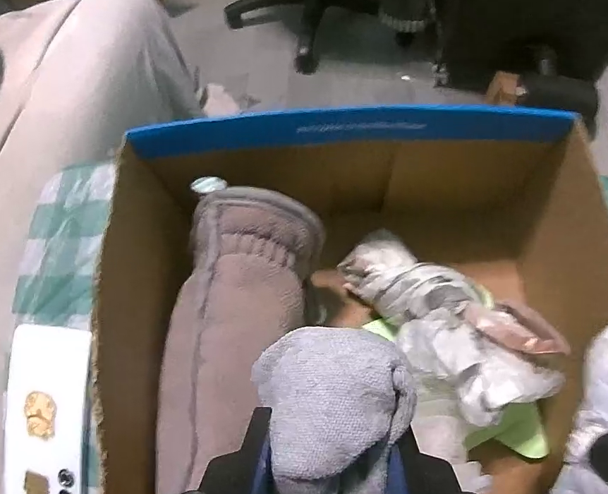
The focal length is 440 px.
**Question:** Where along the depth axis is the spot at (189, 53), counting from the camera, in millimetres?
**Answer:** 1235 millimetres.

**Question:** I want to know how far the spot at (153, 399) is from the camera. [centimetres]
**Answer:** 17.6 centimetres.

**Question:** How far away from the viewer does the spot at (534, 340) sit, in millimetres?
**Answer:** 163 millimetres.

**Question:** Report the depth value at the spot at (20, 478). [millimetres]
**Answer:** 218 millimetres.

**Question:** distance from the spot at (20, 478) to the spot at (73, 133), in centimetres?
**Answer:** 58.6 centimetres.

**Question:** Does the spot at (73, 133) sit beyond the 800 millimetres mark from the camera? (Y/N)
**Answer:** N.

